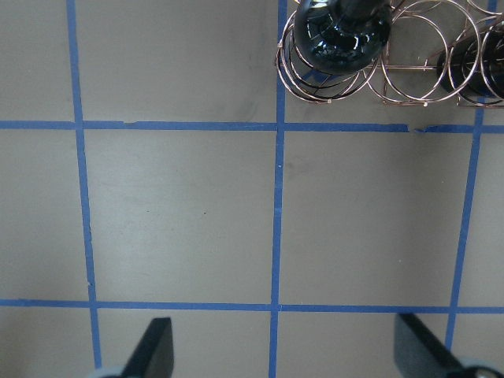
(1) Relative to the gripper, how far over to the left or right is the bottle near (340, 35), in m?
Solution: right 0.047
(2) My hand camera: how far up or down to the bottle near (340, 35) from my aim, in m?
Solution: up 0.156
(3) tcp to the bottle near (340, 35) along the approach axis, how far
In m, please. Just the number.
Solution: 0.104
